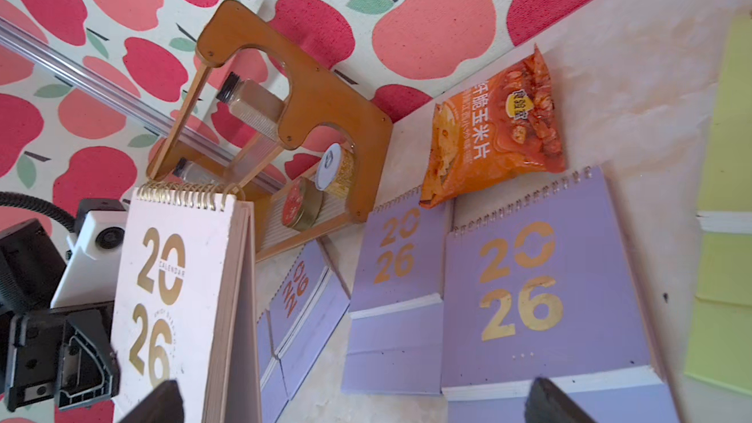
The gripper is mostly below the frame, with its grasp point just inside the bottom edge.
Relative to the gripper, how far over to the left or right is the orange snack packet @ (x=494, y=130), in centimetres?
13.1cm right.
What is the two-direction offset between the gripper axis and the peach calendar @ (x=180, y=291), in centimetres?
8.8cm left; 4.6cm down.
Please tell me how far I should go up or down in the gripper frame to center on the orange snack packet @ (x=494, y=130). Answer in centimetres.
2.9cm down.
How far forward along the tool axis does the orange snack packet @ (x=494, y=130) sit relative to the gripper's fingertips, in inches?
10.9in.
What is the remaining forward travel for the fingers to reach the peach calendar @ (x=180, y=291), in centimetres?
9.0cm.
